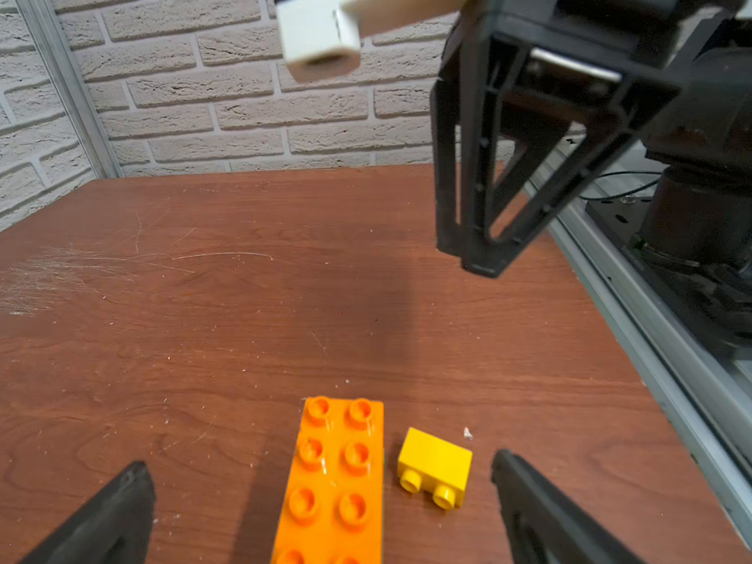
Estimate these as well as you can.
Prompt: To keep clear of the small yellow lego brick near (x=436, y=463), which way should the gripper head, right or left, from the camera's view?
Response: left

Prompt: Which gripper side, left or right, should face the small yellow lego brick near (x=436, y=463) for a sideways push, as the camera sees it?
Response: right

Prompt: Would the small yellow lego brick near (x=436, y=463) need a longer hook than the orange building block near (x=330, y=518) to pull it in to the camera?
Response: yes

